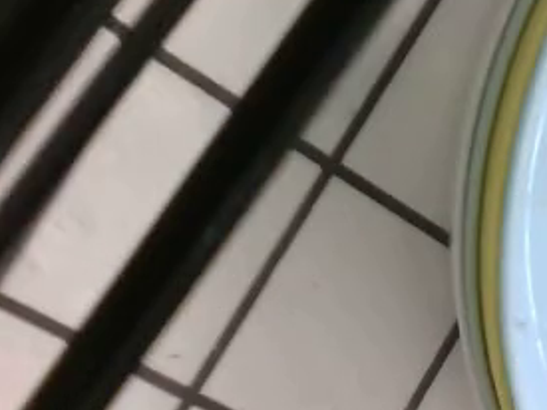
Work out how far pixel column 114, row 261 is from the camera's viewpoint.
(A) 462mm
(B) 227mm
B
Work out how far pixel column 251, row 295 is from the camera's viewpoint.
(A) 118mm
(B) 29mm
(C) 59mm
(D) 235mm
D
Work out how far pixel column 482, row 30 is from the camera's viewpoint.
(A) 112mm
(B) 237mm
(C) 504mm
B
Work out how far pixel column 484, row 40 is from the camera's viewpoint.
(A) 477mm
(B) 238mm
B
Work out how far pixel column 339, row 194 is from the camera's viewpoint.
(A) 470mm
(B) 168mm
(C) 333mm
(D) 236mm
D
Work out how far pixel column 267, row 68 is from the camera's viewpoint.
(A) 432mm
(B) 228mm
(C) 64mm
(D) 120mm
B
